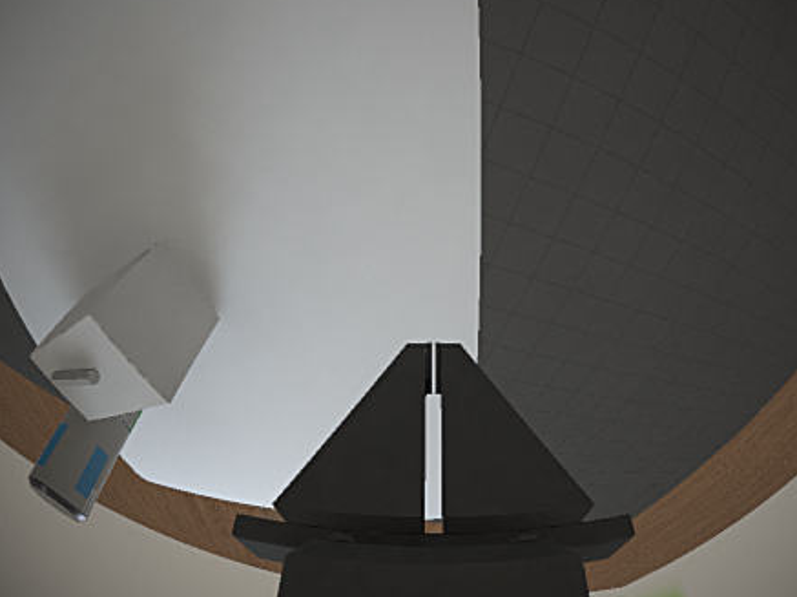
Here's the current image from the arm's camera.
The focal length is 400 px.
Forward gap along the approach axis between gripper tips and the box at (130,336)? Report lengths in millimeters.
18

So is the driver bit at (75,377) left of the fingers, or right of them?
left

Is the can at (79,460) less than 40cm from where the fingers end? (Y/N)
Y

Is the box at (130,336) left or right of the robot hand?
left

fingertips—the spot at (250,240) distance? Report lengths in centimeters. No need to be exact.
13

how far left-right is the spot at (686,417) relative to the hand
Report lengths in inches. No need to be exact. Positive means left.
-9

